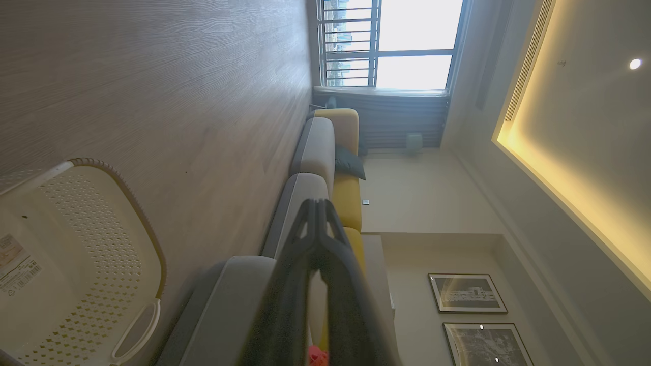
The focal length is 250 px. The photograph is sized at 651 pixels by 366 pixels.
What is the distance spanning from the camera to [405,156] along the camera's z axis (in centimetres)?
399.2

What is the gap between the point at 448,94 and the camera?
373.0 cm

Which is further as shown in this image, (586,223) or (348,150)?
(348,150)

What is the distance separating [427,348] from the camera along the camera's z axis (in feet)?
6.392

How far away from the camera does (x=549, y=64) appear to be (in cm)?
271.5

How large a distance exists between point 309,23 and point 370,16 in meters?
0.853

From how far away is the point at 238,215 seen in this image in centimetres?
116.9

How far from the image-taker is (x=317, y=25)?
340.2 centimetres

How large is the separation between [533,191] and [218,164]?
9.920 ft

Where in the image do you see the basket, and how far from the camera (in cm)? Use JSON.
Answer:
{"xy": [76, 243], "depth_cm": 42.4}

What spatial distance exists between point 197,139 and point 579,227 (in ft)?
9.457

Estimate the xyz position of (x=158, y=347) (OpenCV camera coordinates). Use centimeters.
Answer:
(-44.1, 46.1, 64.4)

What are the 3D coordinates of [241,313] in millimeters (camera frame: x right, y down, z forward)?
(-216, 367, 657)

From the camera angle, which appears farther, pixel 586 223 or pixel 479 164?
pixel 479 164

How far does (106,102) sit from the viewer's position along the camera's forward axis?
51.5 cm

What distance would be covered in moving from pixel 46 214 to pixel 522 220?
3419 mm

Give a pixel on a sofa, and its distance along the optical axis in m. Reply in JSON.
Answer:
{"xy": [326, 152], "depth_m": 2.306}

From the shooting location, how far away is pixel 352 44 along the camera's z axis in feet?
11.924

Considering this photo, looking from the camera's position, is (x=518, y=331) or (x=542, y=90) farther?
(x=542, y=90)
